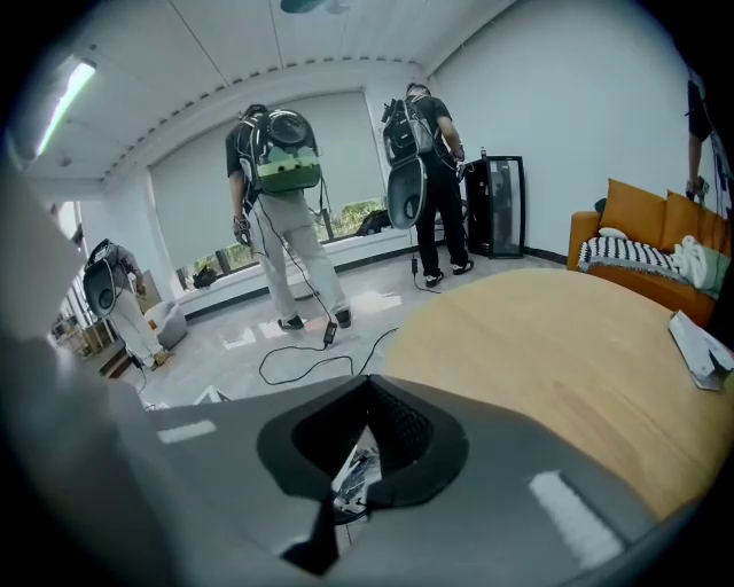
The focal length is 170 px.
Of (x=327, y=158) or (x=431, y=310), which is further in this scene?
(x=327, y=158)

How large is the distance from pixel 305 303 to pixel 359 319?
0.683 metres

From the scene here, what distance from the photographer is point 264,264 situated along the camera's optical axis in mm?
919

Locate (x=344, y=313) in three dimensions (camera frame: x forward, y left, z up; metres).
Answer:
(1.027, 0.168, -0.147)

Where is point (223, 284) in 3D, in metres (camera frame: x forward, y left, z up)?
(1.841, 1.941, 0.055)

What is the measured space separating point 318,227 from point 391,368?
2380 millimetres

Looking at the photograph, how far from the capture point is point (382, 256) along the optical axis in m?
2.330

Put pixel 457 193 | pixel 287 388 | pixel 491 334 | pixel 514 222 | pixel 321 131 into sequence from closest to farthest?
pixel 491 334
pixel 287 388
pixel 457 193
pixel 514 222
pixel 321 131

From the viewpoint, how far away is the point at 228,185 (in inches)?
64.72

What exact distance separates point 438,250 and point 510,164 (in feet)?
4.416

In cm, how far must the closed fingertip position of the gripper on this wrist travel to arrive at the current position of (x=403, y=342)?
11.0

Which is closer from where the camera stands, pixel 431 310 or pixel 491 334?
pixel 491 334

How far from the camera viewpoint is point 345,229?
7.685 ft

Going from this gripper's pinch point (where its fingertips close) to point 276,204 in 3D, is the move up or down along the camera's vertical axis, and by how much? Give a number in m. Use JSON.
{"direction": "up", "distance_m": 0.496}

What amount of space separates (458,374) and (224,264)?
9.488 feet

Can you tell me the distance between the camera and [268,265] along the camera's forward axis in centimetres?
92.3

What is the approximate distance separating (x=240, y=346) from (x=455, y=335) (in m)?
1.380

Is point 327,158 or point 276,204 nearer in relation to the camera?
point 276,204

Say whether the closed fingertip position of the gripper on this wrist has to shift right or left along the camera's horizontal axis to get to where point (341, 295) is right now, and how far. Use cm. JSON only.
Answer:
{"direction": "left", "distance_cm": 18.1}

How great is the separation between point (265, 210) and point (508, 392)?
1083mm

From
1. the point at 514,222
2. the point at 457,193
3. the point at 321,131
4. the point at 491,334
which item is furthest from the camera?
the point at 321,131

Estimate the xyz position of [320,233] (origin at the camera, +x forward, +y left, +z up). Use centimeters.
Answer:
(226.6, 71.5, 76.9)

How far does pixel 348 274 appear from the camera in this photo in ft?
6.824

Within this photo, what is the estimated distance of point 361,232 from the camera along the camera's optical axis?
224.3 cm

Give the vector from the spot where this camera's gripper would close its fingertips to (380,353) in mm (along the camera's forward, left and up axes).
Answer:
(675, -43, -250)

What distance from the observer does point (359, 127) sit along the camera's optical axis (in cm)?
181.6

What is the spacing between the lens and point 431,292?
122.8cm
